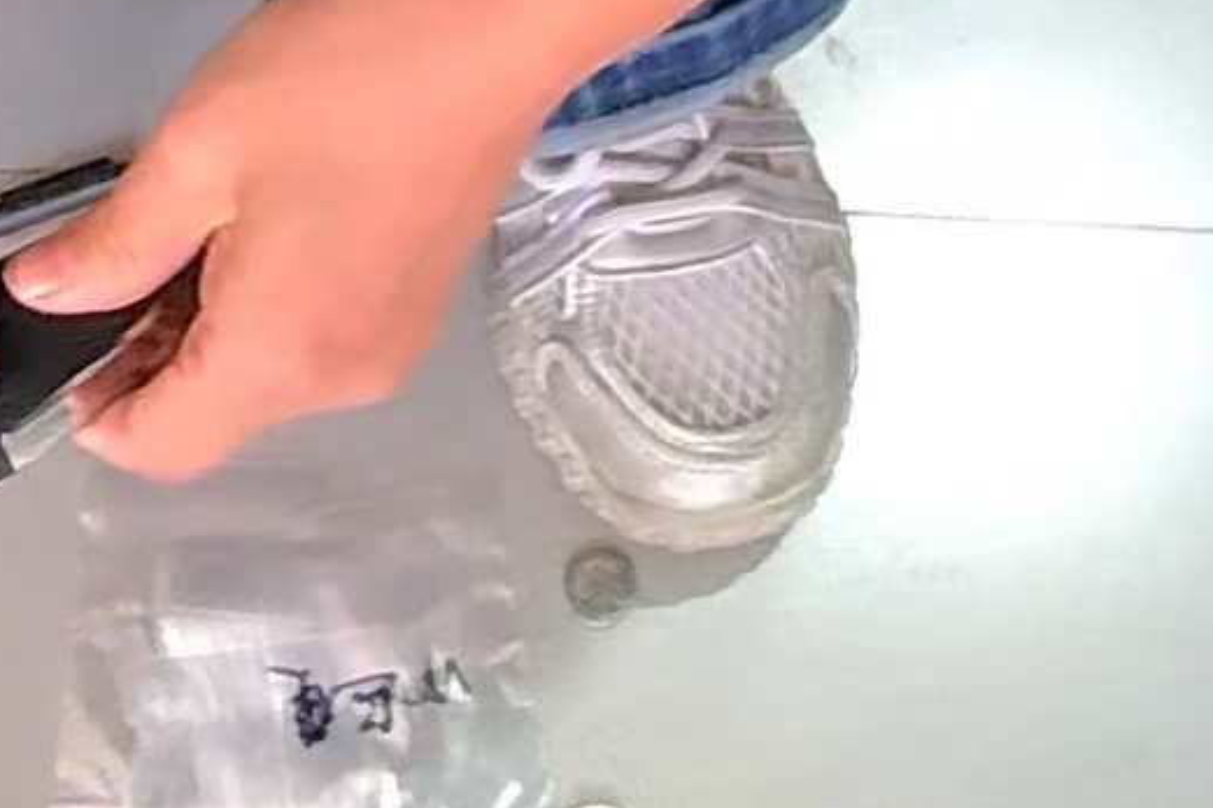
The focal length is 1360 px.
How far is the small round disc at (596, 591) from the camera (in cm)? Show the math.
Edge pixels: (600, 544), (600, 628)
Physical size ≈ 2.3 cm
Size in pixels = 628 - 544 = 84 px
Distance from the camera = focal length · physical size / size in pixels = 1360 · 2.3 / 84 = 37.2 cm
